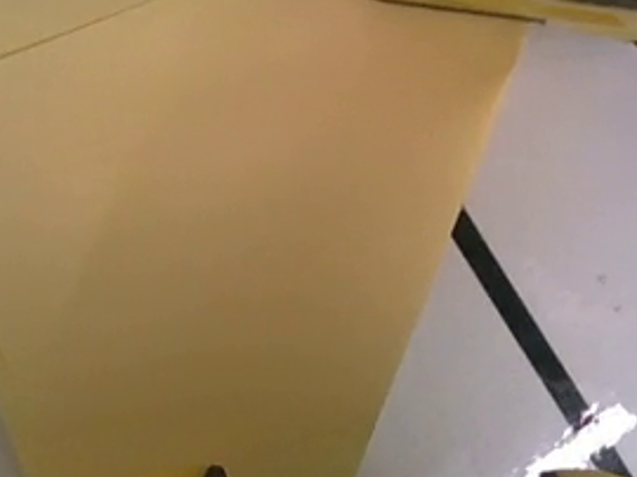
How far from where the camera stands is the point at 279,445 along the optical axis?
0.395 ft

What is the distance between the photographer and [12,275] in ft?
0.370

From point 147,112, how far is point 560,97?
6.0 cm

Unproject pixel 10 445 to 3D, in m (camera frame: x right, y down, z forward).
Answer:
(-0.036, 0.024, 0.112)

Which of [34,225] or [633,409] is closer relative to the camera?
[34,225]

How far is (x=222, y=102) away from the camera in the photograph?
0.397 ft

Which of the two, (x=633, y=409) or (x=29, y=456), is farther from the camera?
(x=633, y=409)

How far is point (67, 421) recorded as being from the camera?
0.373ft

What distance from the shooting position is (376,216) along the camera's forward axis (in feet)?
0.412

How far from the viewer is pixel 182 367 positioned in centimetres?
11.8

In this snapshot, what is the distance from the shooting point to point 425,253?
0.127 metres

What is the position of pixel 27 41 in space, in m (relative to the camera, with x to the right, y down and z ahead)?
(-0.036, -0.024, 0.115)

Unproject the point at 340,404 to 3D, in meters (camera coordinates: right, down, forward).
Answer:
(0.003, 0.021, 0.123)

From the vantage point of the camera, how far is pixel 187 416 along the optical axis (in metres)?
0.118

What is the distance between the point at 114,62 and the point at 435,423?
0.207 feet

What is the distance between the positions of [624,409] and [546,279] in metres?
0.022

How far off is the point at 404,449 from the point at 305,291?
2.5cm

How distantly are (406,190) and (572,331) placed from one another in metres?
0.032

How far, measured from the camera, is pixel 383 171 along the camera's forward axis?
126 millimetres

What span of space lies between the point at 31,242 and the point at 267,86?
35 mm
